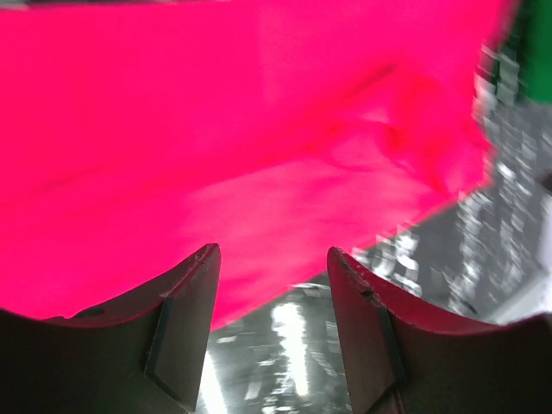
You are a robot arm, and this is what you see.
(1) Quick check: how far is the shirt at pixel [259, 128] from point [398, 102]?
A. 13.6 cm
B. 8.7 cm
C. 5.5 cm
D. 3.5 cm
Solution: A.
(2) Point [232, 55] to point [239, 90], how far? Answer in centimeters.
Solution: 2.2 cm
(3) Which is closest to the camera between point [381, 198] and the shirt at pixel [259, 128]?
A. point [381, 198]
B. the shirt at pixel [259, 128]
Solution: B.
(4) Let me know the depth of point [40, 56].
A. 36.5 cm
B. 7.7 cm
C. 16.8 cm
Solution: C.
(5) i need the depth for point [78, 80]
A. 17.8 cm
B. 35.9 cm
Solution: A.
